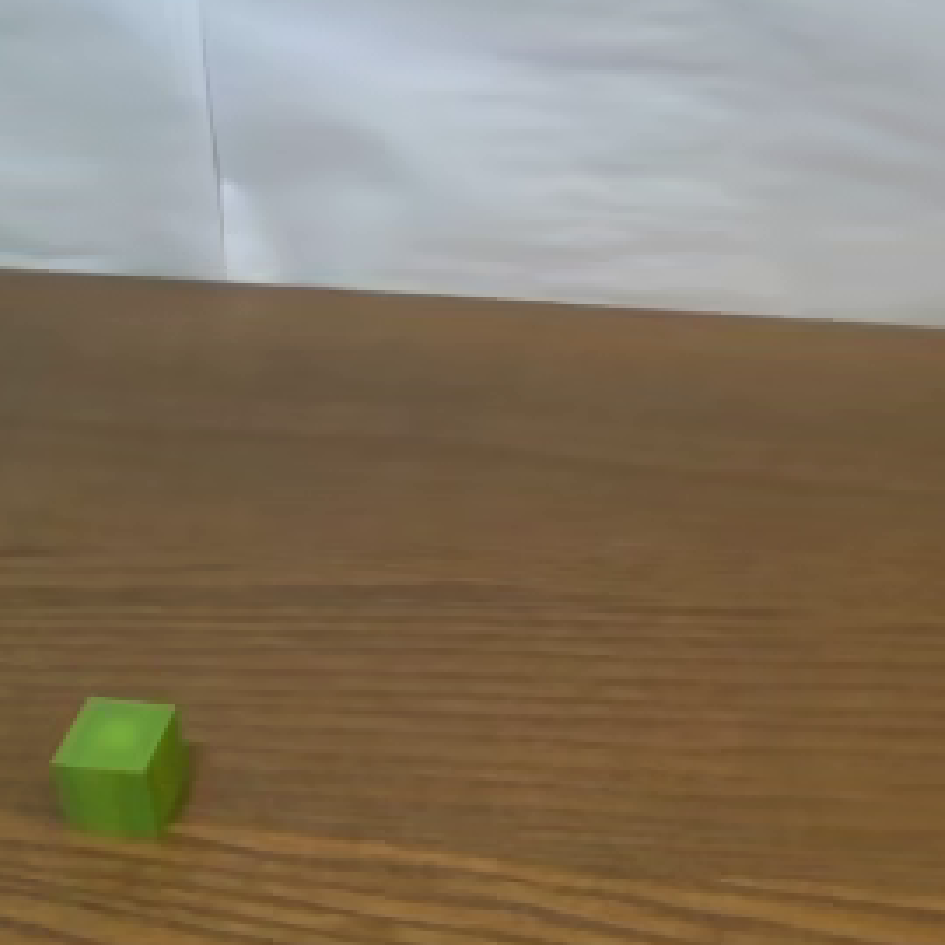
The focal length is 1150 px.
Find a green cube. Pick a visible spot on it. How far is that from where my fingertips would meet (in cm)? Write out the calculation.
Where the fingertips would meet: at (495, 865), depth ≈ 9.9 cm
Green cube: at (120, 761), depth ≈ 30.8 cm
Ahead = object depth - fingertip depth = 30.8 - 9.9 = 20.9 cm
Right of the fingertips ≈ -10.0 cm
Down from the fingertips ≈ 3.6 cm
Distance = sqrt(ahead^2 + right^2 + down^2) = sqrt(20.9^2 + (-10.0)^2 + 3.6^2) = 23.4 cm
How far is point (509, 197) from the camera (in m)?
0.617
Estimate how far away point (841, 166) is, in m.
0.587
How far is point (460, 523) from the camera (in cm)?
45.5
